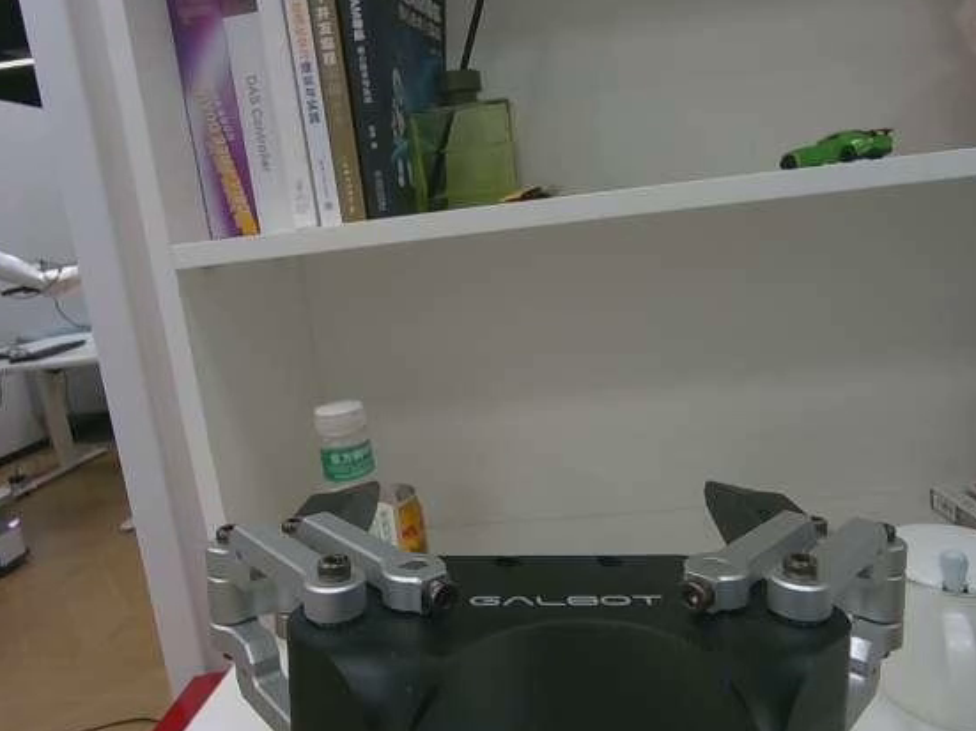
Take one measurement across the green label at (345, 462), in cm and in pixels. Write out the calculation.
True size ~ 4.0 cm
Endpoints: (322, 467), (373, 458)
Size in the image = sqrt((373 - 322)**2 + (467 - 458)**2) = 52 px
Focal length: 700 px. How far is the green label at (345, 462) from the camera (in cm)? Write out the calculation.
Distance from the camera = focal length * true size / size in the image = 700 * 4.0 / 52 = 53.8 cm
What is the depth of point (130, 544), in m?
2.711
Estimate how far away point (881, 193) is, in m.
0.684
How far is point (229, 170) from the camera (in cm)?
55.9
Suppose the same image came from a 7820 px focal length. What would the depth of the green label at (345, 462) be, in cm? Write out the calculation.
Distance from the camera = focal length * true size / size in the image = 7820 * 4.0 / 52 = 601.5 cm
